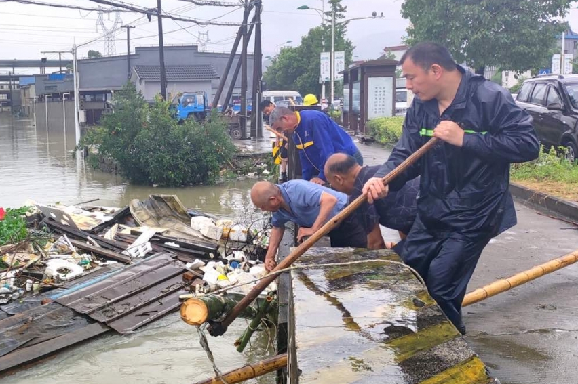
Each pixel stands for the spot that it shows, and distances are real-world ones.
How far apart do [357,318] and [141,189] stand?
14.0 meters

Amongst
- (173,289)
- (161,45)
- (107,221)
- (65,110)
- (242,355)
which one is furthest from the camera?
(65,110)

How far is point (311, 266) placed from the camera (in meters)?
3.43

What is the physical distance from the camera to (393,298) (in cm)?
290

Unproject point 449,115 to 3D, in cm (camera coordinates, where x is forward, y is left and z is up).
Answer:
(359, -91, 43)

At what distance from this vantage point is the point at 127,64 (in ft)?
152

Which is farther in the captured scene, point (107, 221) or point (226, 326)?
point (107, 221)

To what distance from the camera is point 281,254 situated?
6281 millimetres

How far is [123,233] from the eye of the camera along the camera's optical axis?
922 cm

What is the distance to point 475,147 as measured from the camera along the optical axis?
3.35m

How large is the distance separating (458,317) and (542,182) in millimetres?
6576

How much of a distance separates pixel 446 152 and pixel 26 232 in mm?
6049

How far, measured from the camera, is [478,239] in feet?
11.6

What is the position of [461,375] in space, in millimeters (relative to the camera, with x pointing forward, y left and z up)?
(2130, -573, -610)

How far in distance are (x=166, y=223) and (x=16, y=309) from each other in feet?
11.4

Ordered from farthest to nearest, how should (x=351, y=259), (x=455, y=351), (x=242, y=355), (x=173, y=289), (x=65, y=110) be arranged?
(x=65, y=110) > (x=173, y=289) > (x=242, y=355) > (x=351, y=259) > (x=455, y=351)

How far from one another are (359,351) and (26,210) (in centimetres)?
792

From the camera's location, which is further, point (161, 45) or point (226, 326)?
point (161, 45)

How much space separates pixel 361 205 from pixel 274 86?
5264 cm

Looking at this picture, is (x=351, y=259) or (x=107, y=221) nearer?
(x=351, y=259)

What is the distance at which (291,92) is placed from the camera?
36073mm

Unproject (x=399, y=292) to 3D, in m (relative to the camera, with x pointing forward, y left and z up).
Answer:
(2.96, -0.51, -0.47)

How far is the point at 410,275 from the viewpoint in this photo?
3.26 m
